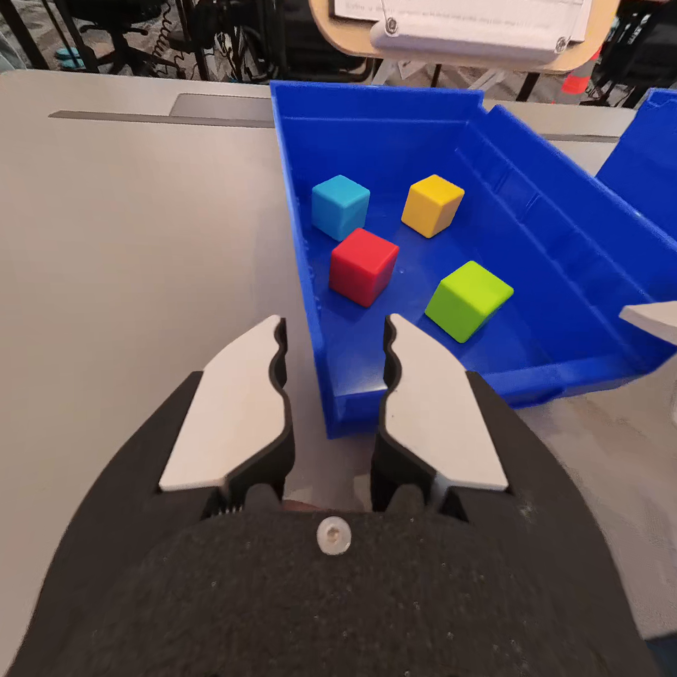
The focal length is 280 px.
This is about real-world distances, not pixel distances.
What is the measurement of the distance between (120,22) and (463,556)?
3128 millimetres

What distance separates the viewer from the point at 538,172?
0.765 ft

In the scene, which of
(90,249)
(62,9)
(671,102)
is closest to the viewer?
(90,249)

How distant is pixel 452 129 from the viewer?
0.30 meters

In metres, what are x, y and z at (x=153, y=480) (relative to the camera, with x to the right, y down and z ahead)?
(-0.040, 0.031, 0.061)

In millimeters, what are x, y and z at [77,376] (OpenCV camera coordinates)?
(-178, 26, 193)

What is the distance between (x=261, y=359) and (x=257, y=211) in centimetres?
26.9

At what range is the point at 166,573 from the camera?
0.146 ft

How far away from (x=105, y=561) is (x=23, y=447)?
0.620 feet

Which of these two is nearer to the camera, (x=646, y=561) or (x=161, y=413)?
(x=161, y=413)

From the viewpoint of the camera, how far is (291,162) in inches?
11.63

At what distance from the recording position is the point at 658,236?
16.7cm

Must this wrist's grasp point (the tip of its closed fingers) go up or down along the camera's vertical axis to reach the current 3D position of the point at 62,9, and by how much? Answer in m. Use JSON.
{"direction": "up", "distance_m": 0.955}

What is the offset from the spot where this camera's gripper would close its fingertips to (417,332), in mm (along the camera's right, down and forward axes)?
(32, 7, -32)

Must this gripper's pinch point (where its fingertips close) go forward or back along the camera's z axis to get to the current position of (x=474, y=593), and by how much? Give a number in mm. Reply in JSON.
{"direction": "back", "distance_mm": 101}

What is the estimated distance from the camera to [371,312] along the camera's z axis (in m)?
0.24

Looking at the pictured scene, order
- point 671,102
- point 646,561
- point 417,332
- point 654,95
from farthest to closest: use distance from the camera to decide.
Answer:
1. point 654,95
2. point 671,102
3. point 646,561
4. point 417,332

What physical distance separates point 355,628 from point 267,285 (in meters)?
0.24

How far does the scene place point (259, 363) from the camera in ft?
0.31

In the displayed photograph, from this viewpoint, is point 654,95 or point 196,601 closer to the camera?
point 196,601

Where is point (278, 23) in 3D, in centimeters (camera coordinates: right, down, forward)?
(-25.9, -136.7, 123.3)

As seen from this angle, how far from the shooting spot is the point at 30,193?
0.30 m

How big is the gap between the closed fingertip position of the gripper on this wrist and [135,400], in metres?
0.15

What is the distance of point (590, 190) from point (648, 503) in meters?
0.21

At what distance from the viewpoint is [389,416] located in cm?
7.6

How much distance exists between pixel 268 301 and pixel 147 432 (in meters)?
0.18

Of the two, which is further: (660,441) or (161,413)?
(660,441)
